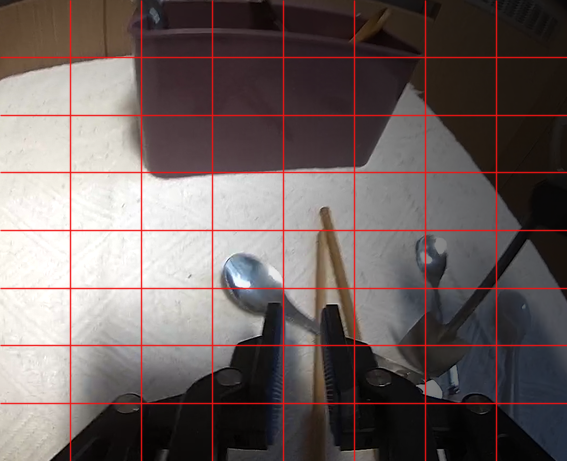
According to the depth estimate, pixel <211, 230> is 19.9cm from the camera.
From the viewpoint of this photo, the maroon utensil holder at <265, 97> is 18.7cm away.
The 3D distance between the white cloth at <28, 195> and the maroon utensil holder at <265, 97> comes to 17.8cm.
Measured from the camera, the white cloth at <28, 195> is 18.2cm away.
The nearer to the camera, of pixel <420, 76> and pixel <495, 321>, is pixel <495, 321>.
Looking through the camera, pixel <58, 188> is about 19.2cm away.
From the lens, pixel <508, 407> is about 15.3cm away.
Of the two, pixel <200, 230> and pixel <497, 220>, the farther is pixel <497, 220>.
